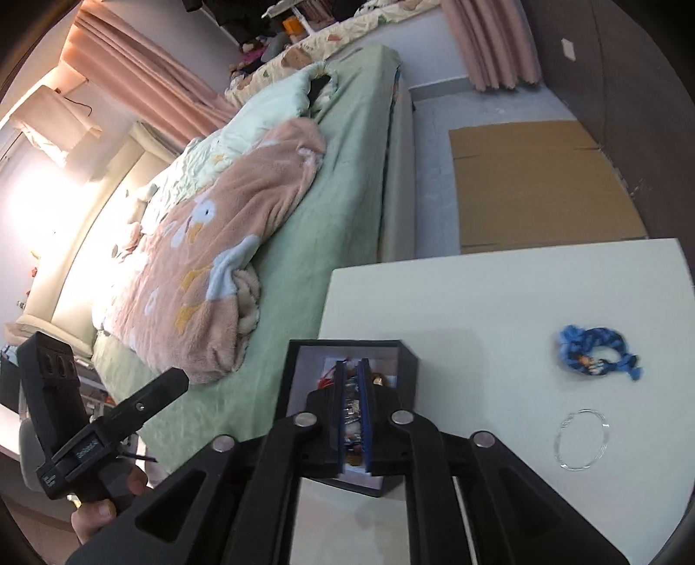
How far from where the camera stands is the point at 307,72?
2.099 ft

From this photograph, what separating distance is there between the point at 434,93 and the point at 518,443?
5.674ft

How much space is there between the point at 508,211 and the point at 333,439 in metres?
0.893

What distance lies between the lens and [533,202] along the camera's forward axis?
0.681m

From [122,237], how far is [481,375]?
66.44 inches

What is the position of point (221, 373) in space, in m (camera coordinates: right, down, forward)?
(-0.188, 0.114, 0.357)

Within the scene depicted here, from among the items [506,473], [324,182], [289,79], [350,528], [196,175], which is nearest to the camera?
[506,473]

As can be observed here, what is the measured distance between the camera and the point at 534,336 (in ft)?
0.616

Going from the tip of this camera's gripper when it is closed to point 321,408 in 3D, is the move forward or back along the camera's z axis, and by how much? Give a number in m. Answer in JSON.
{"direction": "back", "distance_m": 0.040}

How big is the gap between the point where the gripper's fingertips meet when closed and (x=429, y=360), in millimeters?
127

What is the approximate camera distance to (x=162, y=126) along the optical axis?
1.460 meters

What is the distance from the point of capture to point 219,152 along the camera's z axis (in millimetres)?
748

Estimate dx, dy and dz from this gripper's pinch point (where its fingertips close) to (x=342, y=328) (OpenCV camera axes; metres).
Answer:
(-0.006, -0.003, 0.162)

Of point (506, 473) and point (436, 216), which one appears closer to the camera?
point (506, 473)

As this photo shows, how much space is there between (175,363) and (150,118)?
2.290 metres

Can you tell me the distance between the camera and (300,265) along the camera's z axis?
378 millimetres

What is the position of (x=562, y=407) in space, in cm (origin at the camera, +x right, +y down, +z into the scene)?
(17.4, 8.9, 15.0)

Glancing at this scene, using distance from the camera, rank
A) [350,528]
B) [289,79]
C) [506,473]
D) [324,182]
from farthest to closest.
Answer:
[289,79]
[324,182]
[350,528]
[506,473]

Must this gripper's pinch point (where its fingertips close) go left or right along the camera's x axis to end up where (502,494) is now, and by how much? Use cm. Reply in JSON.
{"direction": "right", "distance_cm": 3.7}

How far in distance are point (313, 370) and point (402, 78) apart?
4.892 feet

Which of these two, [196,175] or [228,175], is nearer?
[228,175]

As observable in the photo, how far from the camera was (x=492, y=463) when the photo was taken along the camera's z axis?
5.5 centimetres

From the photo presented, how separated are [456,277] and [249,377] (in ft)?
0.927

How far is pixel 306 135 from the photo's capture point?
494 mm

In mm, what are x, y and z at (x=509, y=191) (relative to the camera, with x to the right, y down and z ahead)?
(560, -368, 744)

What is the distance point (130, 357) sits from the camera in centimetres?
63.0

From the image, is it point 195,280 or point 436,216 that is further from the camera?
point 436,216
